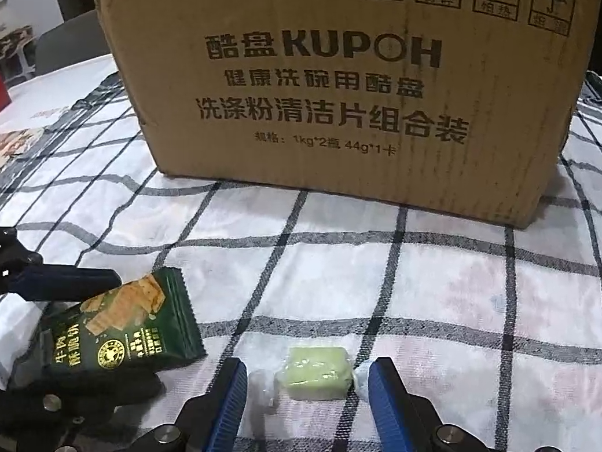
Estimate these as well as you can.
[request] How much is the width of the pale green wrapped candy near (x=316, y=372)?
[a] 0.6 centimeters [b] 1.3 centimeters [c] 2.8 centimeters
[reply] c
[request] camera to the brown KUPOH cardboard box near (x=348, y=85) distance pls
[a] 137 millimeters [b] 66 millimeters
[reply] a
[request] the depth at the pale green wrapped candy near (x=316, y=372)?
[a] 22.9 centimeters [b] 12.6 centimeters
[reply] b
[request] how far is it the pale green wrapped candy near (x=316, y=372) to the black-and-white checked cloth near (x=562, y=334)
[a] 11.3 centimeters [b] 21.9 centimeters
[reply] a
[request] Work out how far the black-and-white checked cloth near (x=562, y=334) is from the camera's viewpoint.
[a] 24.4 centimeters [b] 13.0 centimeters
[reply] b
